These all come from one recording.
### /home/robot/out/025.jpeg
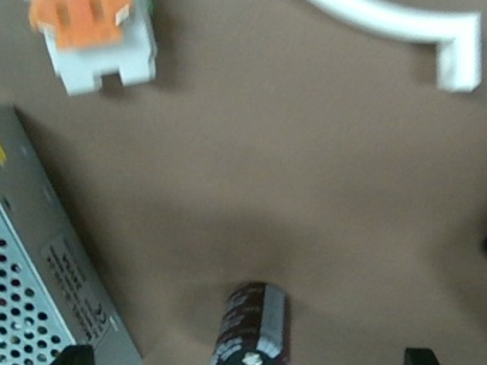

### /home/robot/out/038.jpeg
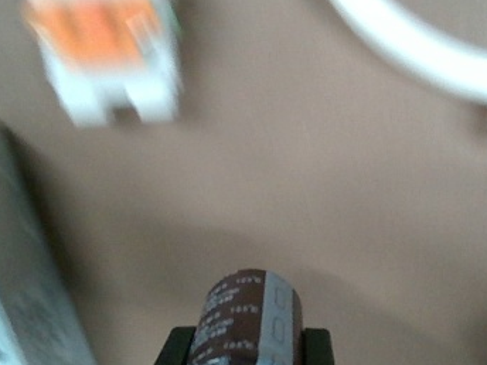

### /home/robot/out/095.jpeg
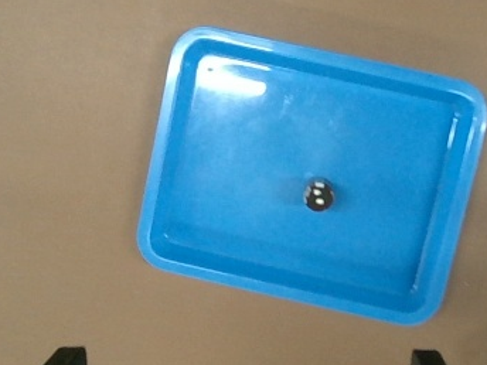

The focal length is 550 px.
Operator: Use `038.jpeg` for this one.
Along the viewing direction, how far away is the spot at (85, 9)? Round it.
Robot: ~15 cm.
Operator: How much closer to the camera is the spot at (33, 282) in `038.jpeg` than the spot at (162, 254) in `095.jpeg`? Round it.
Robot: 42 cm.
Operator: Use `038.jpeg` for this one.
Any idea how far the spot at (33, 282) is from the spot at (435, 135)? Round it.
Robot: ~14 cm.
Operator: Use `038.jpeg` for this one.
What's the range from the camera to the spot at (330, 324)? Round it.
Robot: ~20 cm.
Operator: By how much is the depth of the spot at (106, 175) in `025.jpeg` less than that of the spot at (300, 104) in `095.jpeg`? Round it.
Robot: 36 cm.
